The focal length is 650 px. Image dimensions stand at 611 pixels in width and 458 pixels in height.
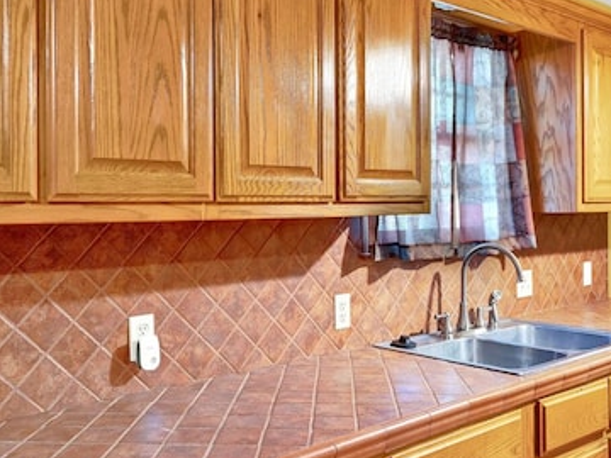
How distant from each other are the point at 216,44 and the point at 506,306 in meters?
1.85

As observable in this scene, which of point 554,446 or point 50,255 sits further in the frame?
point 554,446

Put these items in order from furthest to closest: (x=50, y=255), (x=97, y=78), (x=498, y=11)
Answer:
1. (x=498, y=11)
2. (x=50, y=255)
3. (x=97, y=78)

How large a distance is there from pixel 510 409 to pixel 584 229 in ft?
5.92

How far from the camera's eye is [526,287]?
2878 millimetres

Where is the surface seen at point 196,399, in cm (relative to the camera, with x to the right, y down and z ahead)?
(-28, 43, 161)

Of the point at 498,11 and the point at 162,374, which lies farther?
the point at 498,11

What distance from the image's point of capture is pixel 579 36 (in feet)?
8.53

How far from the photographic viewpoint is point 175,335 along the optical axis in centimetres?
174

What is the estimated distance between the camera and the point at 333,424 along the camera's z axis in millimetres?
1408

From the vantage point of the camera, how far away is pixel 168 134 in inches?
54.4

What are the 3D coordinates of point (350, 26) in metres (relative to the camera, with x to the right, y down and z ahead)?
(0.12, -0.54, 1.73)

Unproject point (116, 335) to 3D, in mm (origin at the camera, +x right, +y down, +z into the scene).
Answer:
(-486, 272, 1634)

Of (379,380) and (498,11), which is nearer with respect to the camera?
(379,380)

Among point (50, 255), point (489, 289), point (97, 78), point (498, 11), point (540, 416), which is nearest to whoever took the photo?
point (97, 78)

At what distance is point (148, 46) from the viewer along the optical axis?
4.42ft

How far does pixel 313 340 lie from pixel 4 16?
1308mm

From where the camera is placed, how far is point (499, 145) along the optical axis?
2.67m

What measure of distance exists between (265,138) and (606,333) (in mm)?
1611

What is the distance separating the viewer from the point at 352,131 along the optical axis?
1744 millimetres

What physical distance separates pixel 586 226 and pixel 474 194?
101 cm

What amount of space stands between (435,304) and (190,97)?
143 centimetres

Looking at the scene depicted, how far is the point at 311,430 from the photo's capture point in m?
1.38
